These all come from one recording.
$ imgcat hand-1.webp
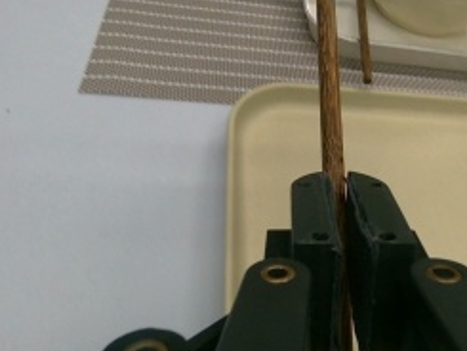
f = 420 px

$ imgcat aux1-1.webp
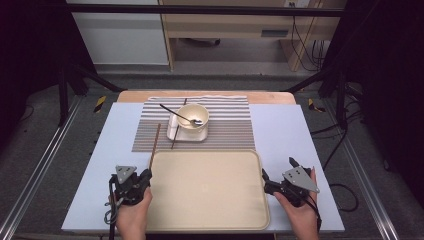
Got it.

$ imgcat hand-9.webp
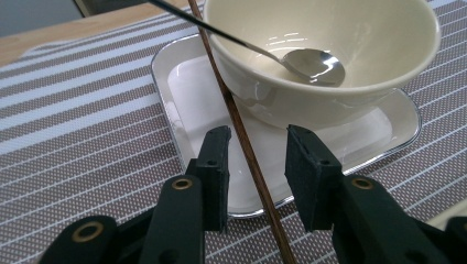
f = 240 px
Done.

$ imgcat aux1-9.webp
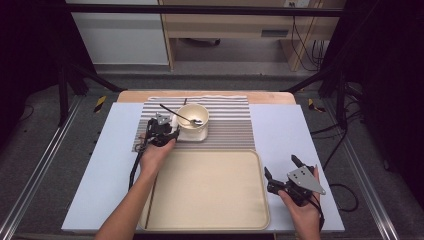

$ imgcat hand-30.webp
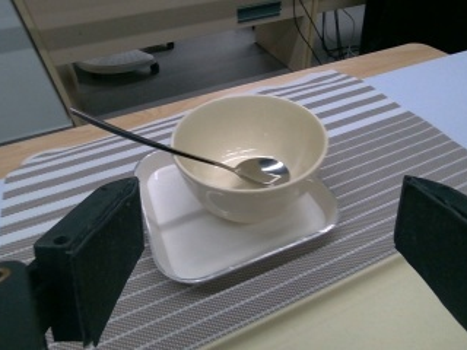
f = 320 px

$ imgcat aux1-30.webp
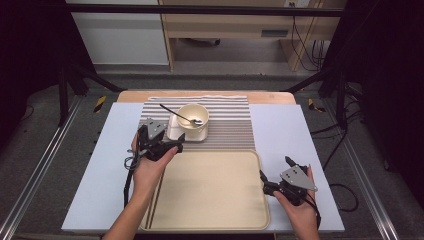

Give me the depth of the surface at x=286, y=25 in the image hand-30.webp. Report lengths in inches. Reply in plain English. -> The surface at x=286, y=25 in the image hand-30.webp has a depth from the camera of 64.5 inches.
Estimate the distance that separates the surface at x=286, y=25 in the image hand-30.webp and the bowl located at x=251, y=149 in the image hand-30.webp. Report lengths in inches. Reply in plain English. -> The distance separating the surface at x=286, y=25 in the image hand-30.webp and the bowl located at x=251, y=149 in the image hand-30.webp is roughly 61.2 inches.
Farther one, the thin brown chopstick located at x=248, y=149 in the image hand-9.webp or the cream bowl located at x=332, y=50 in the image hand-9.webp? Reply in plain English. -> Between the cream bowl located at x=332, y=50 in the image hand-9.webp and the thin brown chopstick located at x=248, y=149 in the image hand-9.webp, the one that lies farther from the camera is the cream bowl.
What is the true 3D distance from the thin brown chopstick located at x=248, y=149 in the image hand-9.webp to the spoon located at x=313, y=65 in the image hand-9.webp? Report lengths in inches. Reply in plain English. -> The vector from the thin brown chopstick located at x=248, y=149 in the image hand-9.webp to the spoon located at x=313, y=65 in the image hand-9.webp has a length of 3.5 inches.
